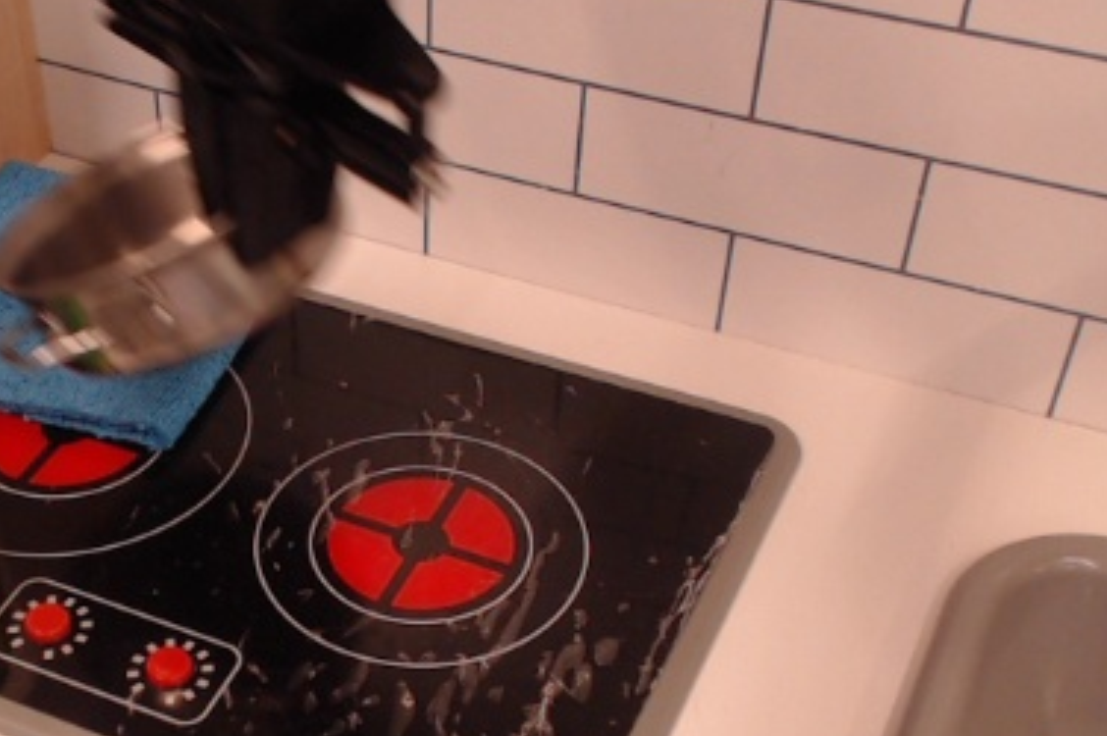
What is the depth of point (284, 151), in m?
0.406
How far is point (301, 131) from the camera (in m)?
0.406
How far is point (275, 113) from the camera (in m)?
0.399
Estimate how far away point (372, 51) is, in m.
0.388
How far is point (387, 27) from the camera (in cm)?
39.3
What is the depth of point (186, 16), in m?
0.427
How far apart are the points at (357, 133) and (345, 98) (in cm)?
1.3
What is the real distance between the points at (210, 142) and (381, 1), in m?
0.054
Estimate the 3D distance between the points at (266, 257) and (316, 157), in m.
0.033
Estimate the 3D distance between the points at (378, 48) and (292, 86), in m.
0.024
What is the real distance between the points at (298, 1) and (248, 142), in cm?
3.6
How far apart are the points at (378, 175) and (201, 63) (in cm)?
5.1
